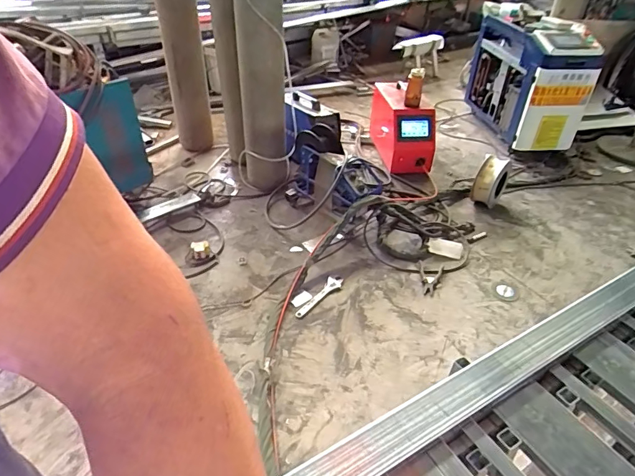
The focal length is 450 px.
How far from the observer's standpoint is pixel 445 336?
169.4cm

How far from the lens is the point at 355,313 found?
5.843 feet

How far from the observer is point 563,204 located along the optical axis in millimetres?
2434

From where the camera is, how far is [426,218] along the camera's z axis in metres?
2.227

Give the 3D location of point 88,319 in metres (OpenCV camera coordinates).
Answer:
(-0.091, 0.032, 0.178)

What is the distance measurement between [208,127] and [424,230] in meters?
1.480

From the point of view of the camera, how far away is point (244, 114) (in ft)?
7.719

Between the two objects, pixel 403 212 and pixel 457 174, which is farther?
pixel 457 174

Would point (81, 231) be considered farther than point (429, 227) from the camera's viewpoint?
No

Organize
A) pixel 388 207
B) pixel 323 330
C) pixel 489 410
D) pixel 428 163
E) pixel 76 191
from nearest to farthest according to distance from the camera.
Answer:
pixel 76 191 → pixel 489 410 → pixel 323 330 → pixel 388 207 → pixel 428 163

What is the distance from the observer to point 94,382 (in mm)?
187

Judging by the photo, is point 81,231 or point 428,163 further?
point 428,163

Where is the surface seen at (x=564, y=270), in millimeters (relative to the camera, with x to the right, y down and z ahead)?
(1112, 144, 2010)

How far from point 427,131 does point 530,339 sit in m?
2.127

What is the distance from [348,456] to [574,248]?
2.068 meters

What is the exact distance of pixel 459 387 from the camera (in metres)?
0.541

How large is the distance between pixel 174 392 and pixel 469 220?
2.235 metres

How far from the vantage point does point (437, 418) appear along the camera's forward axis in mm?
510

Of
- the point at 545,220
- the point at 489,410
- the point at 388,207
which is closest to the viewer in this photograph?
the point at 489,410

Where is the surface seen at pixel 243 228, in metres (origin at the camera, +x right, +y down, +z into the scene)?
(-0.366, -0.047, 2.194)

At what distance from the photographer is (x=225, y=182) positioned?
248.0 centimetres

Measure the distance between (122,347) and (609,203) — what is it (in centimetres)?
282.4

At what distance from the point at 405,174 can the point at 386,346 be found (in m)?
1.284
